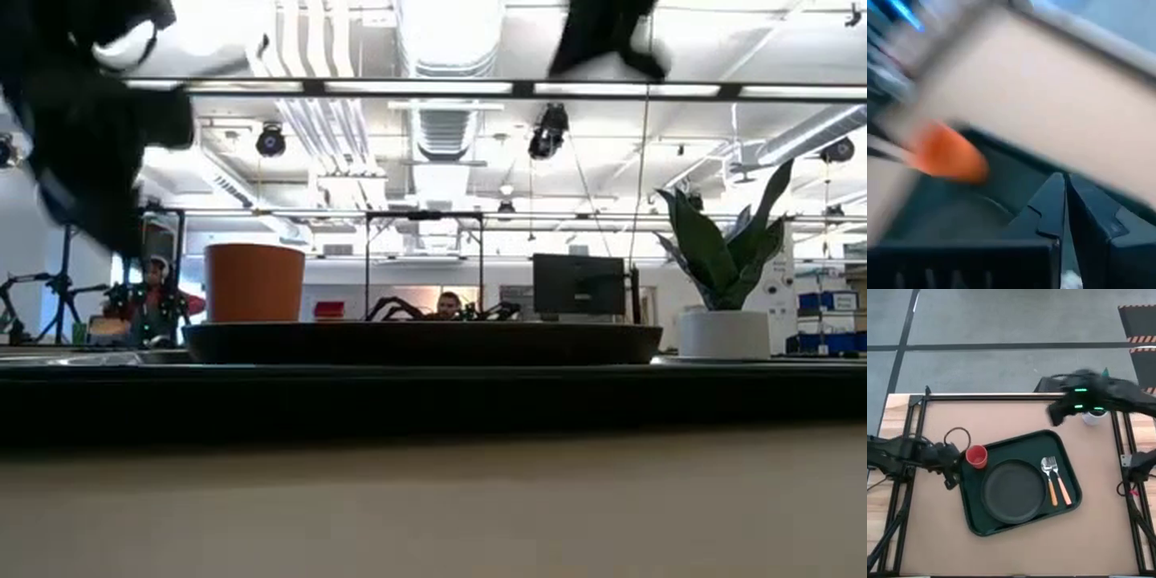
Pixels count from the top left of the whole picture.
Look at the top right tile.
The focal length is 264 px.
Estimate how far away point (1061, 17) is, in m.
0.528
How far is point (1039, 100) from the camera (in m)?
0.487
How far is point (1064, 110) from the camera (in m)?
0.464
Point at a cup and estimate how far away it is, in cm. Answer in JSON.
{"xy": [947, 152], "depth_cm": 40.6}
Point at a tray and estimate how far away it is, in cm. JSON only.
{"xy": [991, 200], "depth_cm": 44.4}
